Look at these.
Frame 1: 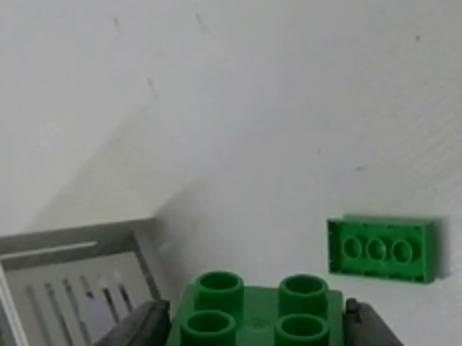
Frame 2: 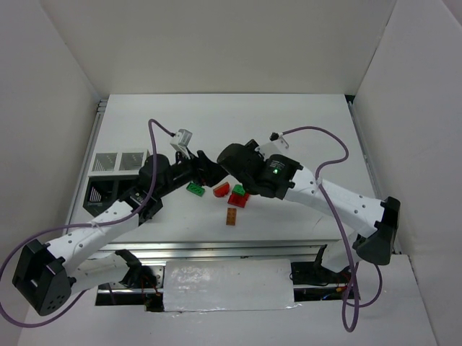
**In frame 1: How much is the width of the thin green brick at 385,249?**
~3.3 centimetres

